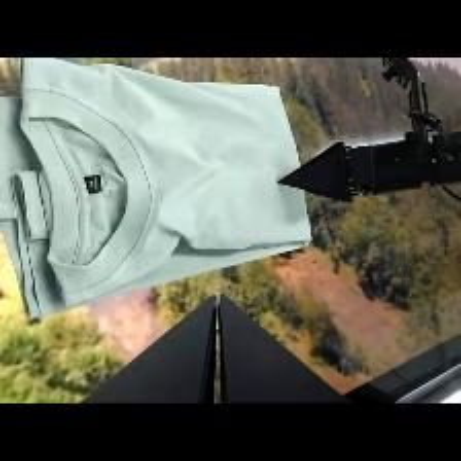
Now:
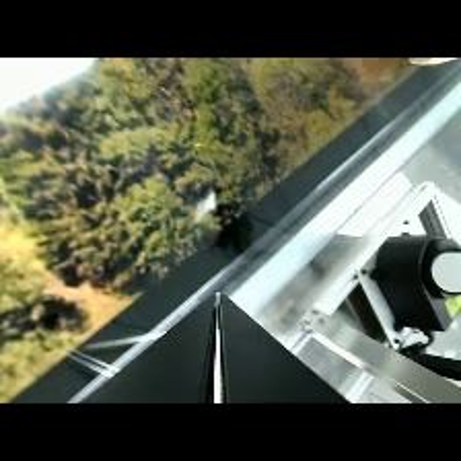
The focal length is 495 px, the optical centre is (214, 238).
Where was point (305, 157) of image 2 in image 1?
[444, 341]
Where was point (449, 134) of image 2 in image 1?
out of view
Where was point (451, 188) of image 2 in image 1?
out of view
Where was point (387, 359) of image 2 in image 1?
out of view
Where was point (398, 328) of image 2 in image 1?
out of view
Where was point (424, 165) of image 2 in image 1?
out of view
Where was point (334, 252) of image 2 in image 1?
out of view
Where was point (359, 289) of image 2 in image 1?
out of view
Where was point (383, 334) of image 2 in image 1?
out of view
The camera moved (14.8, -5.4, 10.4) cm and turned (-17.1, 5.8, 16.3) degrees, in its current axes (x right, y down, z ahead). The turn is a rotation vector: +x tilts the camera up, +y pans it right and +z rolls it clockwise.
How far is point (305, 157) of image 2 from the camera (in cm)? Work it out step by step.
Same point in image 1: (444, 341)
Lens distortion: small
With the camera's turn undone = (444, 341) rotated by (17.1, -5.8, -16.3) degrees = (384, 133)
Parallax in x = 384 - 305 = 79 px
Pixels from centre = 384 - 214 = 170 px
Depth = (focal length · move right - pixels from centre · move ahead) / parallax = (495 · 14.8 - 170 · 10.4) / 79 = (7326 - 1768) / 79 = 5558 / 79 = 70.4 cm
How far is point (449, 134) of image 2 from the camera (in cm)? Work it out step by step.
Same point in image 1: out of view, so can't triangulate
Estimated depth ≈ 90.3 cm
